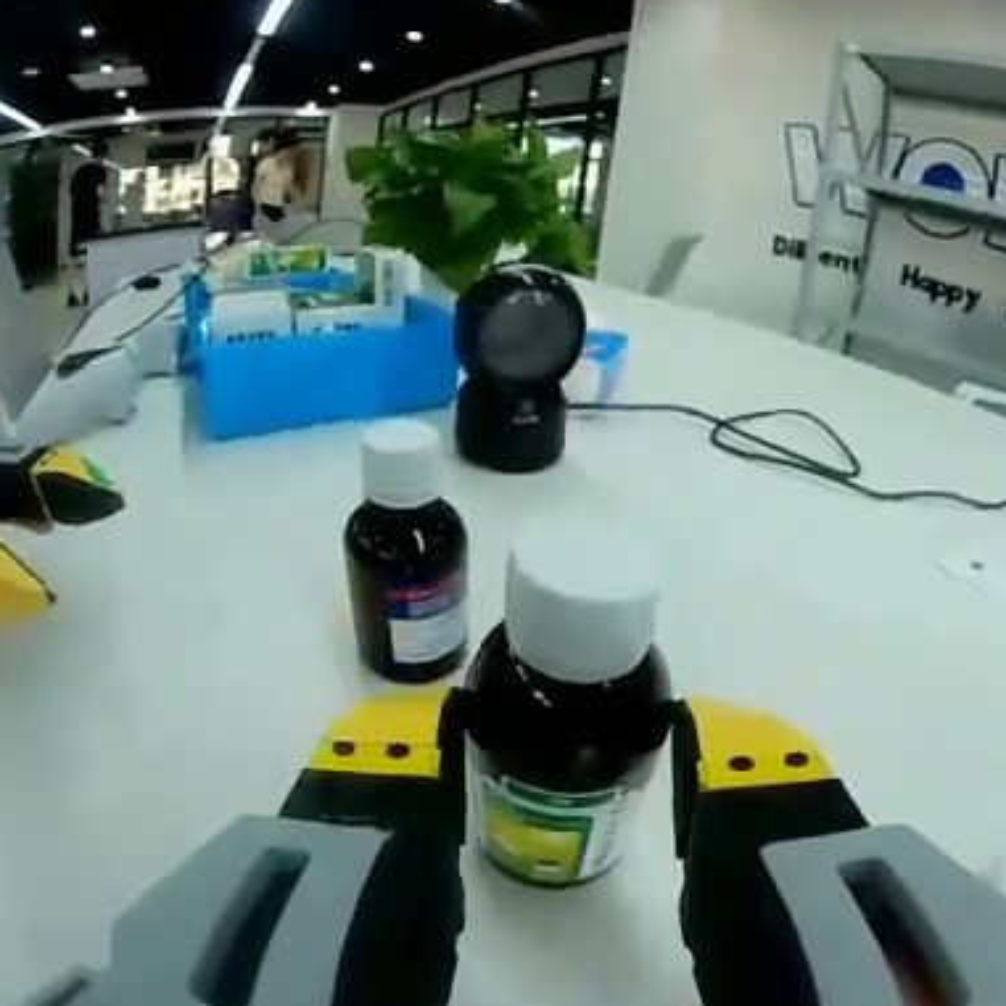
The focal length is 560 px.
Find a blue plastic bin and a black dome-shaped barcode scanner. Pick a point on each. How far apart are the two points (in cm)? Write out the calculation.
Blue plastic bin: at (262, 384), depth ≈ 37.4 cm
Black dome-shaped barcode scanner: at (521, 326), depth ≈ 35.6 cm
Difference in the image plane ≈ 20.8 cm
Depth difference = 37.4 - 35.6 = 1.8 cm
Straight-line distance = sqrt(difference in the image plane^2 + depth difference^2) = sqrt(20.8^2 + 1.8^2) = 20.9 cm
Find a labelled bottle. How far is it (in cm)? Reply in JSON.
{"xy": [569, 708], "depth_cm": 9.8}
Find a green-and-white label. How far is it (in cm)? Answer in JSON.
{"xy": [545, 835], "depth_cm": 10.6}
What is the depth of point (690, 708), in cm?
9.8
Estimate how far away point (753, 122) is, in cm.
257.0
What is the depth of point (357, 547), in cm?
18.1
